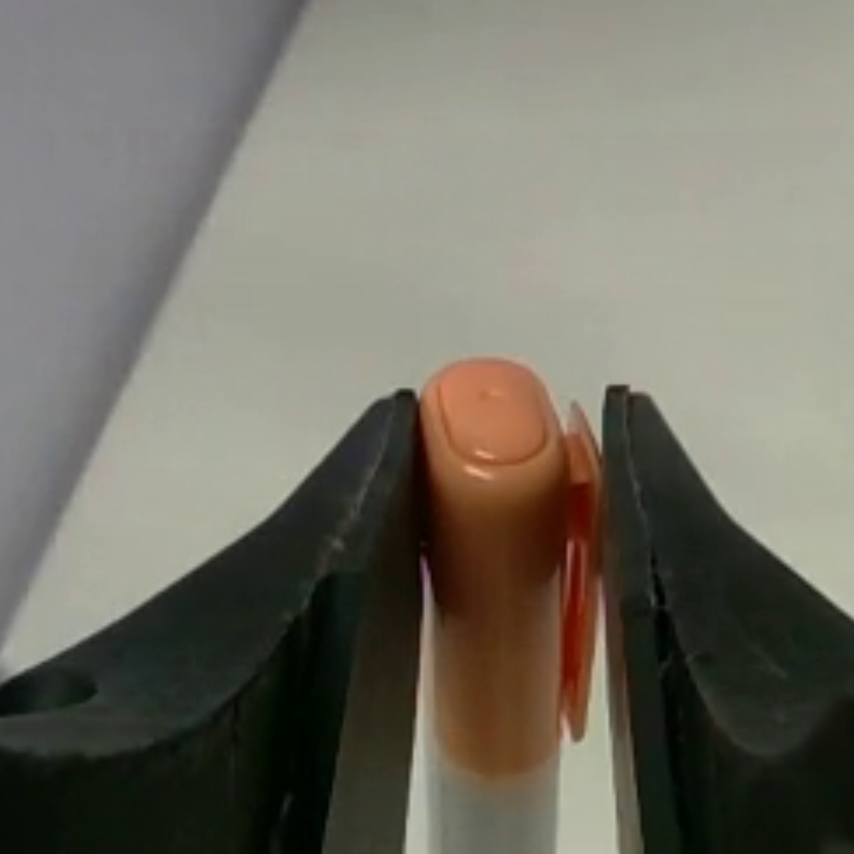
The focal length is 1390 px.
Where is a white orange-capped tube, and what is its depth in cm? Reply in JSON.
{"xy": [509, 470], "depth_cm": 13.3}
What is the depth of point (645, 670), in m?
0.088
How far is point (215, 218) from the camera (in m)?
0.839
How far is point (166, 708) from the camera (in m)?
0.071
